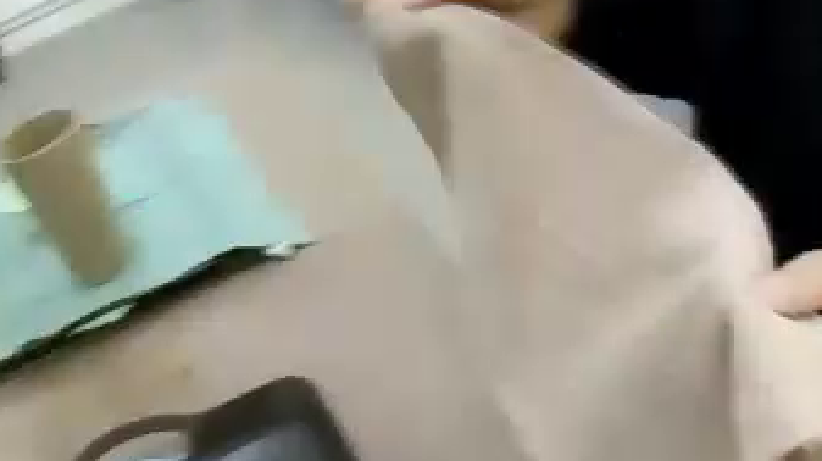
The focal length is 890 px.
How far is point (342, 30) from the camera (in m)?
3.13
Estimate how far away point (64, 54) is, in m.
3.82
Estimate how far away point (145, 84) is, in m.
3.28
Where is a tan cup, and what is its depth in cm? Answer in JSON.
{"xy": [47, 152], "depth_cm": 72.5}
